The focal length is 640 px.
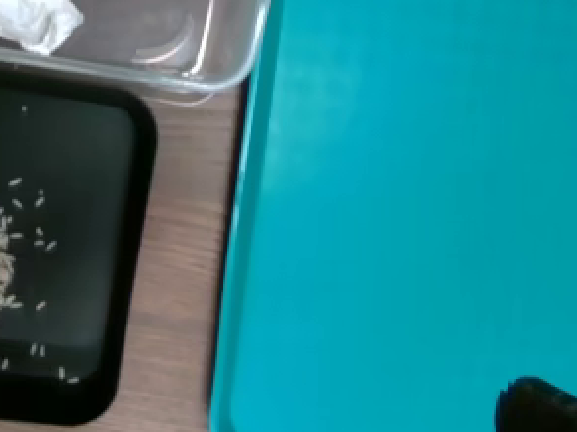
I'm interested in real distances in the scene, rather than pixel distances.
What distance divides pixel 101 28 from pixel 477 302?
0.955 ft

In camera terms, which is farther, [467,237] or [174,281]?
[467,237]

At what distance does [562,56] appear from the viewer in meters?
0.427

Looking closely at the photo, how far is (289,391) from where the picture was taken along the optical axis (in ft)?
1.368

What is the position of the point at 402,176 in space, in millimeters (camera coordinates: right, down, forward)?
(69, -25, 413)

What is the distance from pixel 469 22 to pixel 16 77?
275 mm

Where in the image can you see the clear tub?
(232, 16)

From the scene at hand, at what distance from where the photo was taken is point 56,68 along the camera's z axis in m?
0.303

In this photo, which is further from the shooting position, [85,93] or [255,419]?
[255,419]

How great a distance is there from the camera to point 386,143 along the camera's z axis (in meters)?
0.407

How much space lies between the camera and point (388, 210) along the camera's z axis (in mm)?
414

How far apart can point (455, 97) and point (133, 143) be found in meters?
0.201

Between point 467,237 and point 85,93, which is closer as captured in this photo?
point 85,93

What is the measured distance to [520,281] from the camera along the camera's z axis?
443 millimetres

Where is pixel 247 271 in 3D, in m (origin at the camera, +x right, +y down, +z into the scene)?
(-0.026, 0.034, 0.397)

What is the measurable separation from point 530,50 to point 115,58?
0.258 metres

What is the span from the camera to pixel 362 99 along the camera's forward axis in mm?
399

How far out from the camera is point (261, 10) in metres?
0.279
